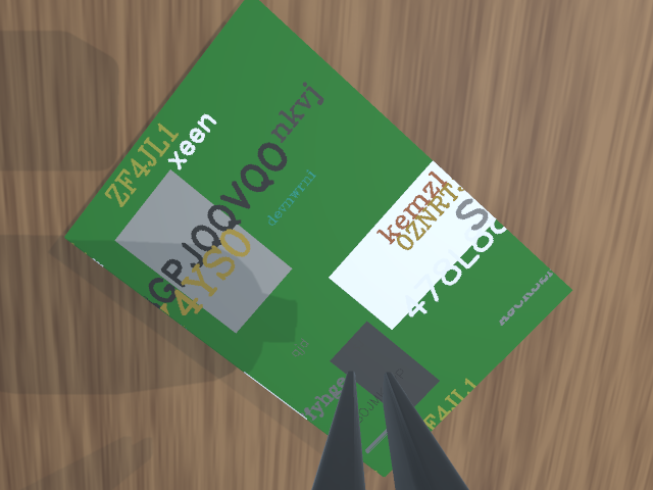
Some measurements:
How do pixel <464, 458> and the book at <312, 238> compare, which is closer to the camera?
The book at <312, 238> is in front.
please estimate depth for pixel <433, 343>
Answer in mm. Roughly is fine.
I'd say 213 mm.
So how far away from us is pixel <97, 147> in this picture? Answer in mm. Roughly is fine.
201 mm, roughly.
